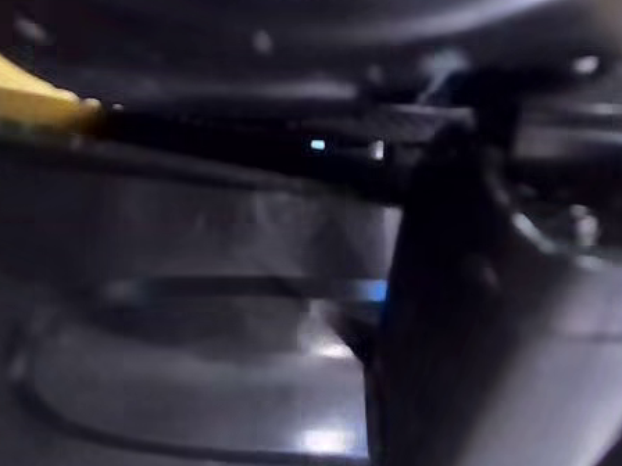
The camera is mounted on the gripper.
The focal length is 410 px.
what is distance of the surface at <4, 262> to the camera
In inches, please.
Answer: Approximately 3.9 inches.
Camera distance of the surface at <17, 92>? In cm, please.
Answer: The camera is 7.5 centimeters from the surface at <17, 92>.
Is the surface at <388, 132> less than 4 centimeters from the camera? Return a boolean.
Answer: false
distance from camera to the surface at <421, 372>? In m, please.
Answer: 0.066 meters.
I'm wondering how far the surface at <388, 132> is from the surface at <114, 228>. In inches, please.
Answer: Around 2.4 inches.
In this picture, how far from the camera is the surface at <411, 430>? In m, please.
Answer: Estimated at 0.070 meters.
